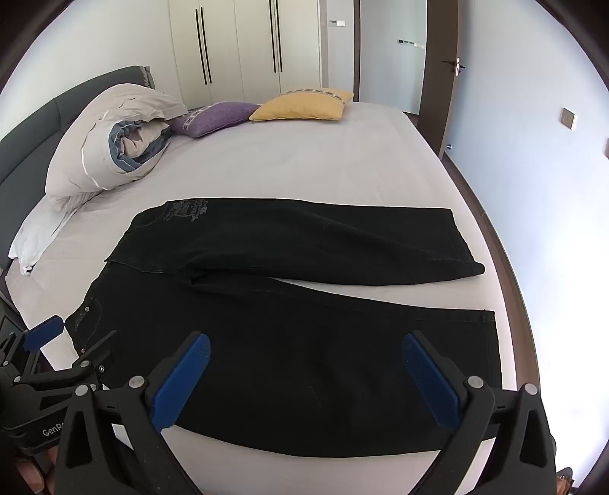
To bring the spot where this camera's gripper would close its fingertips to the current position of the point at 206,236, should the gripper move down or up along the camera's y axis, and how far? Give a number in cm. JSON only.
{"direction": "up", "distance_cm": 8.8}

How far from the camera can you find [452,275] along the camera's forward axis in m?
0.338

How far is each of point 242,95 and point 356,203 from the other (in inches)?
100.94

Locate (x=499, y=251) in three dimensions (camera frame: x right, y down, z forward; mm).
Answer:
(1309, -88, 1177)

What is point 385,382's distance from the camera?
24.9 cm

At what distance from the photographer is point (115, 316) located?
0.315m

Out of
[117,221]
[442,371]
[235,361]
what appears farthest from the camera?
[117,221]

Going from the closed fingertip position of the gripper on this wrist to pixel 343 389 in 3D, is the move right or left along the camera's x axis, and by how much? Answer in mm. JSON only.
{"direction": "right", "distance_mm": 45}

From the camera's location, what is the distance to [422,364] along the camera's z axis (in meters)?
0.094

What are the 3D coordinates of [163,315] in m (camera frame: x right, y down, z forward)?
(-0.225, 0.081, 0.320)

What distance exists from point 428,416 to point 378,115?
128.1 cm

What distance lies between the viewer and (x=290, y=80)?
196.7 centimetres

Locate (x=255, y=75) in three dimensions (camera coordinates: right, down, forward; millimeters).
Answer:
(-534, -2058, 1914)

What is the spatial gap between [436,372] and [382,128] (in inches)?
40.36

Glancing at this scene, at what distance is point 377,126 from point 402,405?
1015 millimetres

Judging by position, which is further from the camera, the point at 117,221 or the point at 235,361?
the point at 117,221

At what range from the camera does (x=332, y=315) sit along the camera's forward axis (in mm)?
311

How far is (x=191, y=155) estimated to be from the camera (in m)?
0.769

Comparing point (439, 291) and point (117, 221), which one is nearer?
point (439, 291)

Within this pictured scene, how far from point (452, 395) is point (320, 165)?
630 millimetres

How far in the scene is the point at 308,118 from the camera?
0.947m

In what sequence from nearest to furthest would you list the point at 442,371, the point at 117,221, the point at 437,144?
the point at 442,371
the point at 117,221
the point at 437,144

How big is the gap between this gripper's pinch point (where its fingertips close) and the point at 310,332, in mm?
178

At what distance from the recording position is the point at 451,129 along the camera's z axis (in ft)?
6.080

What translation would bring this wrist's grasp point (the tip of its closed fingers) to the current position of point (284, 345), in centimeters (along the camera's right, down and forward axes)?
(-2.7, 6.8, 16.0)

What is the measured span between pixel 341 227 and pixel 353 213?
0.054 metres

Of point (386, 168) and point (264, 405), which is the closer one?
point (264, 405)
